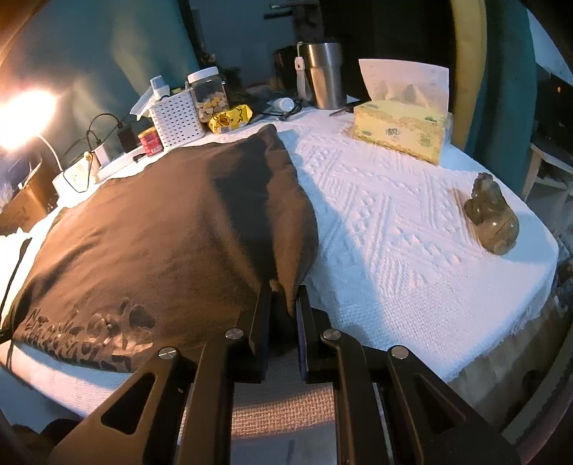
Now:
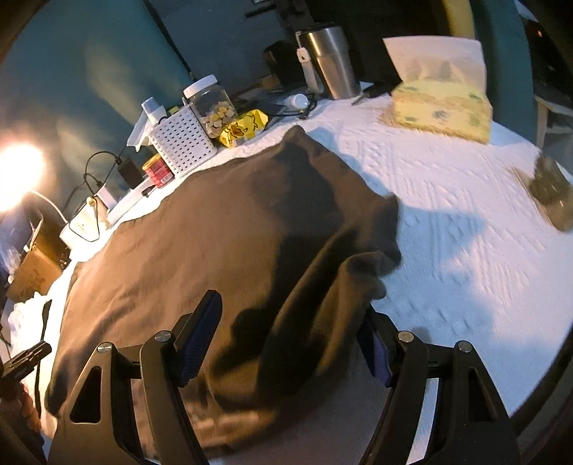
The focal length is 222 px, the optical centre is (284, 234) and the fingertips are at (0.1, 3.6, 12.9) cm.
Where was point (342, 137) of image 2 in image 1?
[303, 141]
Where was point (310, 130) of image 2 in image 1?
[282, 131]
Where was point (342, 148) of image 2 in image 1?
[298, 149]
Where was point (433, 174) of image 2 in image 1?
[363, 180]
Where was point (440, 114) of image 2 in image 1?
[393, 132]
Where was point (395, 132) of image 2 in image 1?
[350, 143]
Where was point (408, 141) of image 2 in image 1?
[357, 151]
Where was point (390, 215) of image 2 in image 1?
[304, 202]
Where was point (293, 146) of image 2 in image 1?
[258, 139]
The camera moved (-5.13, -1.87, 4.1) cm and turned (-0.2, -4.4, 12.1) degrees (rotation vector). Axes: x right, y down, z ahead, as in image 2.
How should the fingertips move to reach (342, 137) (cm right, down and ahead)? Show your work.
Match in image 1: (303, 141)
Lens distortion: too large to triangulate
Depth ≈ 25.2 cm
Right of the camera ≈ 7.3 cm
Down from the camera ≈ -12.1 cm
From the fingertips = (right, down, depth) - fingertips = (7.3, -12.1, 25.2) - (0.1, 3.6, 12.9) = (7.2, -15.7, 12.3) cm
Would closing now pinch that exact spot? no
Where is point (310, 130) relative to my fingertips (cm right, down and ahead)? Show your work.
Match in image 1: (282, 131)
Lens distortion: too large to triangulate
Depth ≈ 30.0 cm
Right of the camera ≈ 3.9 cm
Down from the camera ≈ -15.3 cm
From the fingertips = (right, down, depth) - fingertips = (3.9, -15.3, 30.0) - (0.1, 3.6, 12.9) = (3.8, -18.9, 17.1) cm
Would closing now pinch that exact spot? no
